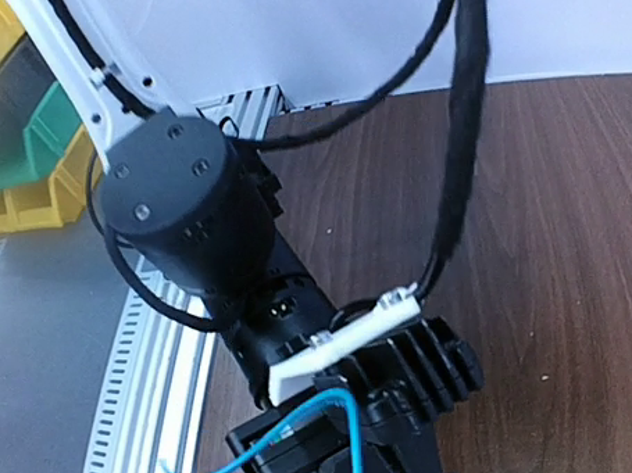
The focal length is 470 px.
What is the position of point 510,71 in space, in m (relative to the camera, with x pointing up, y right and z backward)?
(0.226, 0.260, -0.574)

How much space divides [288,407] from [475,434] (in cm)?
20.3

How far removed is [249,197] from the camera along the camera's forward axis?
182 millimetres

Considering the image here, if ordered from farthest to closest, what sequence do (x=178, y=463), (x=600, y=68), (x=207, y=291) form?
(x=600, y=68)
(x=178, y=463)
(x=207, y=291)

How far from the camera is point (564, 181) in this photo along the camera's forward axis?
414 mm

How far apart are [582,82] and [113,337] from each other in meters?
0.618

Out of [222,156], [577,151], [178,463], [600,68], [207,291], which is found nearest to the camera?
[222,156]

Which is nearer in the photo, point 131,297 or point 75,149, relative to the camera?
point 131,297

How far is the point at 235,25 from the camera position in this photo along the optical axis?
22.94 inches

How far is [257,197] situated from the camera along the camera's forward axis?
0.623ft

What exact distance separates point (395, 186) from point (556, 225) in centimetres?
16.7

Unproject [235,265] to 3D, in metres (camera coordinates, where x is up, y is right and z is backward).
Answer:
(-0.012, -0.033, -0.191)

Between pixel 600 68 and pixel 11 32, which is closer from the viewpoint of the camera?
pixel 11 32

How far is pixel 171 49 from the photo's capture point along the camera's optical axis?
62.2 cm

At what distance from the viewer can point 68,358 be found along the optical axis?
1.567 feet

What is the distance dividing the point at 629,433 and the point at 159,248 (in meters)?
0.334

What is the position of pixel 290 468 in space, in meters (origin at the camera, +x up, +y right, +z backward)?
(-0.086, -0.010, -0.160)

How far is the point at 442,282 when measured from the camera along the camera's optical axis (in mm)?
395

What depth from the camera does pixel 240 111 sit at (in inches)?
25.58

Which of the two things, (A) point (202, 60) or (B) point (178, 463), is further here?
(A) point (202, 60)

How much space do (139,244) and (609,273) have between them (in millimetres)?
364

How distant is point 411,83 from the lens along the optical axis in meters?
0.589

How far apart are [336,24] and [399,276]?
1.137 feet
